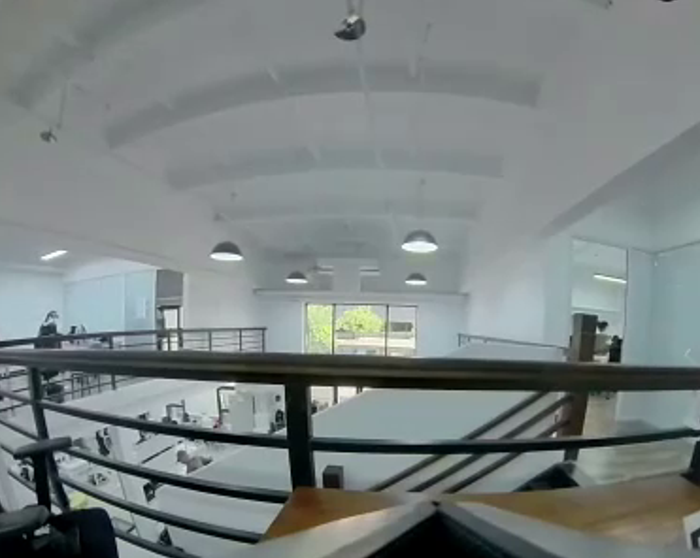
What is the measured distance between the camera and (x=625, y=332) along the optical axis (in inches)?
101.24

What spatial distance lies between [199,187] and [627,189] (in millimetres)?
6058

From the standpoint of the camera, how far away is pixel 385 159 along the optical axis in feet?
14.928

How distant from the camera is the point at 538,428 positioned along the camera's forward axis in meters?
1.793

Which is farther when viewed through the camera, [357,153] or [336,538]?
[357,153]

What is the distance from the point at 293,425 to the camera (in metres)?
0.694

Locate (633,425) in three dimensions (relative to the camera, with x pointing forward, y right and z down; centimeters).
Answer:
(224.1, 377.6, 178.6)

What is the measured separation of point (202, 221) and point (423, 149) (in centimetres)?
425.8

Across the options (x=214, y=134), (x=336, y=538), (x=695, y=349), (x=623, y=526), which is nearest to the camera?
(x=336, y=538)

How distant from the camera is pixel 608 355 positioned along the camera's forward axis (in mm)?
2955

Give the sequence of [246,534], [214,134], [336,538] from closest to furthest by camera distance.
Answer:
1. [336,538]
2. [246,534]
3. [214,134]

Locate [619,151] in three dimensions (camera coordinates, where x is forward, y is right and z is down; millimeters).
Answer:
(1374, 1665, -1005)

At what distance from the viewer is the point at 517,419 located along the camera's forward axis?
72.21 inches

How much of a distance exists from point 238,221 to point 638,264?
22.510ft

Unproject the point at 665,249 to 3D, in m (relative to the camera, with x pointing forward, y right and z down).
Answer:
(2.432, 4.037, -0.746)

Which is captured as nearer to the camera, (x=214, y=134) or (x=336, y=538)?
(x=336, y=538)

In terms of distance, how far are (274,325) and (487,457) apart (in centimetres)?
494.1

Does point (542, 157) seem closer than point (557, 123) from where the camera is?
No

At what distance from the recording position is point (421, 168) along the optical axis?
182.11 inches

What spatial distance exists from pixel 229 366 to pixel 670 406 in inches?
174.53

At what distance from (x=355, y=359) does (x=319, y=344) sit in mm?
5067

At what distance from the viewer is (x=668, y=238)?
7.650ft

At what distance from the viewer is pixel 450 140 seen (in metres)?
3.918
